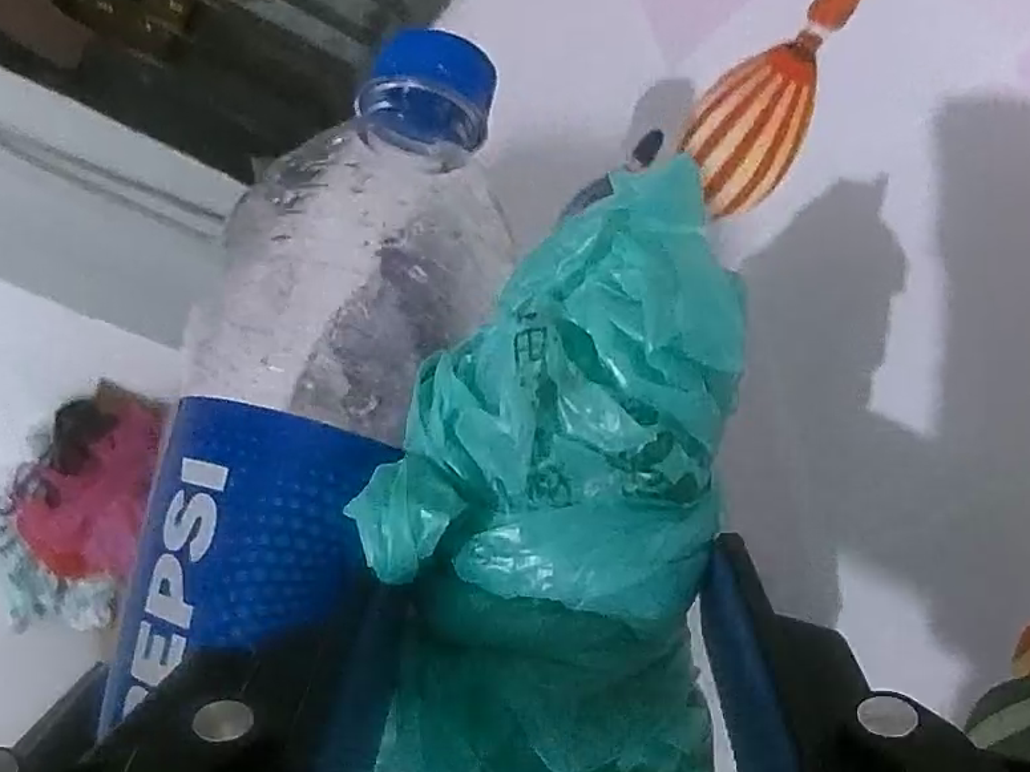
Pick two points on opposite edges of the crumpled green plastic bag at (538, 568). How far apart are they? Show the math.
Physical span ≈ 4.8 cm
Edges: (365, 556), (699, 580)
Span in pixels = √((699 − 365)² + (580 − 556)²) = 335 px
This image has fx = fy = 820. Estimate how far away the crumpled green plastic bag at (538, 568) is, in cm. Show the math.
Depth = focal length × physical span ÷ span in pixels = 820 × 4.8 ÷ 335 = 11.7 cm
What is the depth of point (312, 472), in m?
0.140
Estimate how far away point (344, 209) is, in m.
0.160
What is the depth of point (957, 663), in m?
0.145
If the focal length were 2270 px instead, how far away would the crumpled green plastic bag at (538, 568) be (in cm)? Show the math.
Depth = focal length × physical span ÷ span in pixels = 2270 × 4.8 ÷ 335 = 32.5 cm
